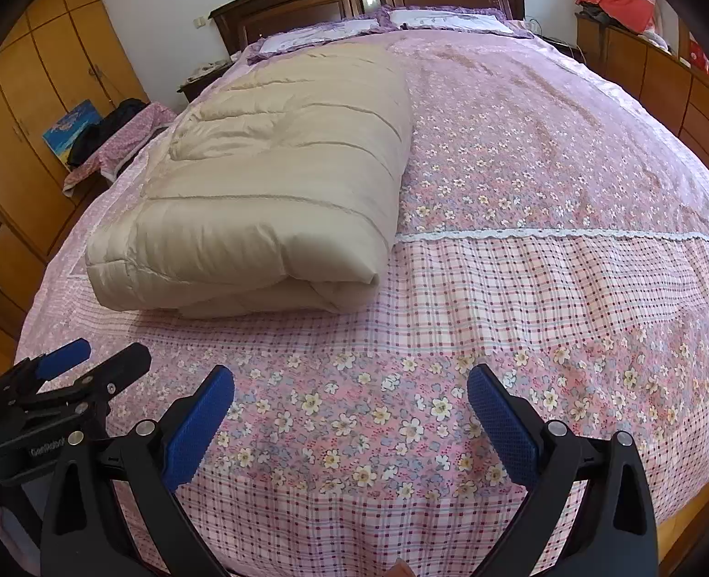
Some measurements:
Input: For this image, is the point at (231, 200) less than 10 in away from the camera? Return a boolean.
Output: True
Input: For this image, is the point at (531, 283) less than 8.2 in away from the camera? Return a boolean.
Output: True
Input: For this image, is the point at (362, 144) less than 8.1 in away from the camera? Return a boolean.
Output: True
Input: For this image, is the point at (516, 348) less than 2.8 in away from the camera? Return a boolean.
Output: False
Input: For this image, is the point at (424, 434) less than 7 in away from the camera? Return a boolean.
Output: True
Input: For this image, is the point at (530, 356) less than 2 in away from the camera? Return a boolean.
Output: False
